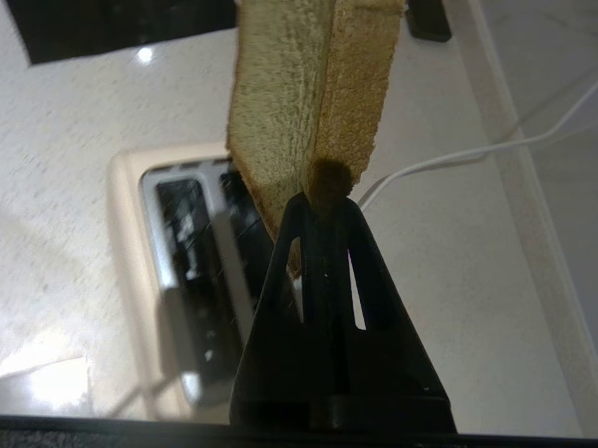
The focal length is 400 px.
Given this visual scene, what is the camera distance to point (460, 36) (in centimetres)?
67.9

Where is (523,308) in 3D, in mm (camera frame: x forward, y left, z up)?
(591, -323, -122)

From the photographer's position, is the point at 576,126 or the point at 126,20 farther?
the point at 576,126

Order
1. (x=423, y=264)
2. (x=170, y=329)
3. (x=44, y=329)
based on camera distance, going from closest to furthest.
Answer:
1. (x=170, y=329)
2. (x=44, y=329)
3. (x=423, y=264)

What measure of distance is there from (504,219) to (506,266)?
2.95 inches

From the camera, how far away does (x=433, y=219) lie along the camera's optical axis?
0.567m

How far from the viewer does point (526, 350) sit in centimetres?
57.3

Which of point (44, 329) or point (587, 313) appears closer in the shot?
point (44, 329)

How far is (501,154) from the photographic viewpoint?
652 mm

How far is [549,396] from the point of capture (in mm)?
570

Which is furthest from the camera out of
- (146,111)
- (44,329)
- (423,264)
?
(423,264)

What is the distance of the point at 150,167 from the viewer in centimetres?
26.2

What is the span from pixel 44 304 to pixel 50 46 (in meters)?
0.273

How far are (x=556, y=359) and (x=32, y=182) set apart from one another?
705 mm

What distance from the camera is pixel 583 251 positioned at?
1.949ft

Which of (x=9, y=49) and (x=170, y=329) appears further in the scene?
(x=9, y=49)

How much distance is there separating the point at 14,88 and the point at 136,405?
335 mm

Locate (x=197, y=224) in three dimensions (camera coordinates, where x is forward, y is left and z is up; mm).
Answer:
(264, 67, 0)

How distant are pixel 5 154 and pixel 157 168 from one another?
8.67 inches

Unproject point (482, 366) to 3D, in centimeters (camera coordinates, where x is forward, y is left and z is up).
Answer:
(53.3, -23.9, -18.6)

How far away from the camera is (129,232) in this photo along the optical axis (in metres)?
0.249

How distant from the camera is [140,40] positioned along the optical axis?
0.462 m
